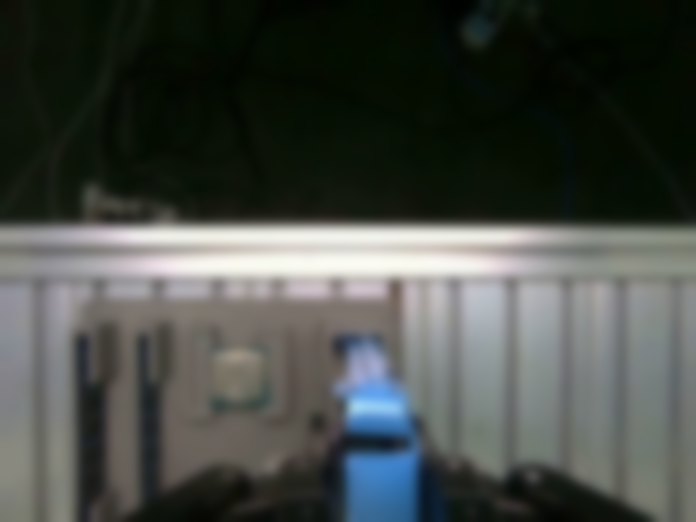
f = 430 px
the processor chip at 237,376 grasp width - 3.6 cm
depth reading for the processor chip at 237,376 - 27.1 cm
